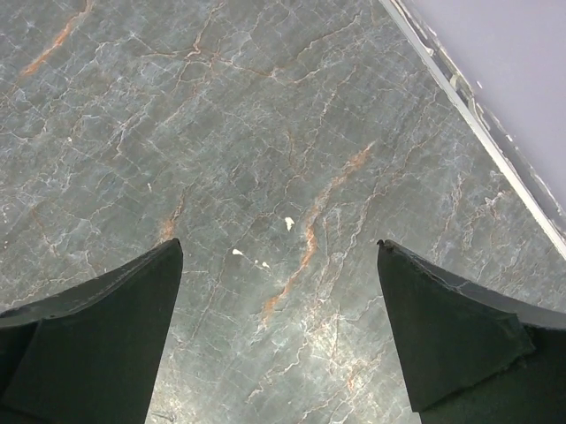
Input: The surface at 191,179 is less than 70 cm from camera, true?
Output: Yes.
